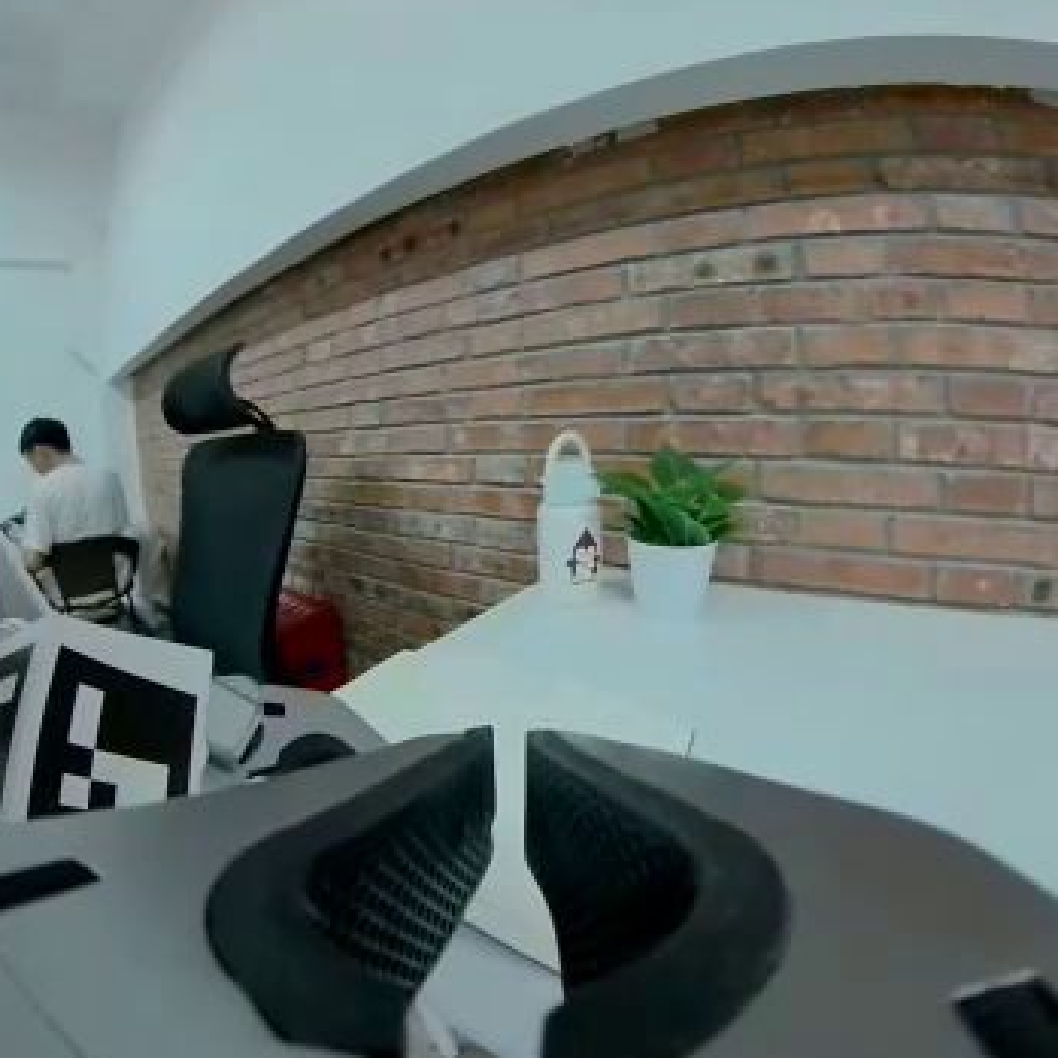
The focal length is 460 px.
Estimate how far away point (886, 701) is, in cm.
33.0
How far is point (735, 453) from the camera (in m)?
0.613
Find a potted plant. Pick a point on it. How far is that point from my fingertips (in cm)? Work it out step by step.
Where the fingertips would meet: at (479, 717), depth: about 10.7 cm
Potted plant: at (677, 504), depth: about 49.4 cm
Forward = object depth - fingertip depth = 49.4 - 10.7 = 38.7 cm
Right of the fingertips: about 19.6 cm
Down from the fingertips: about -5.0 cm
Distance = sqrt(forward^2 + right^2 + down^2) = sqrt(38.7^2 + 19.6^2 + (-5.0)^2) = 43.7 cm
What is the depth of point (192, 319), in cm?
141.0
